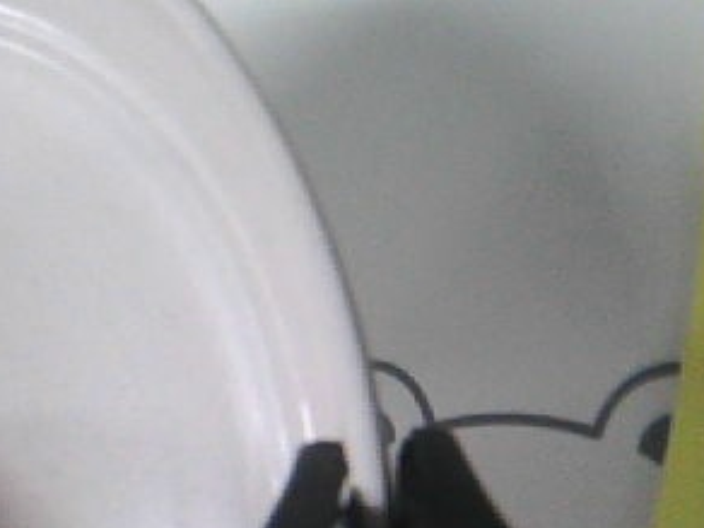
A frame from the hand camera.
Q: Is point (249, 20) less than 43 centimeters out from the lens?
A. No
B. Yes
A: B
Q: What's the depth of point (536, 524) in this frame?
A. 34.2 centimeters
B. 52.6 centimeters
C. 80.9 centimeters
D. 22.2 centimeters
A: D
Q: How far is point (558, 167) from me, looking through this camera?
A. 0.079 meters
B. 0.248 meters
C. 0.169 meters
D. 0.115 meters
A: B
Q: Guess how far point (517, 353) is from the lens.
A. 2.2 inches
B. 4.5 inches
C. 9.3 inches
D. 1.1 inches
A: C
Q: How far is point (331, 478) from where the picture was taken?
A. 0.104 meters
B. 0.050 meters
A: A
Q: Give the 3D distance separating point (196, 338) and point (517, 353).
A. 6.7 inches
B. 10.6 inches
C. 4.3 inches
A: C
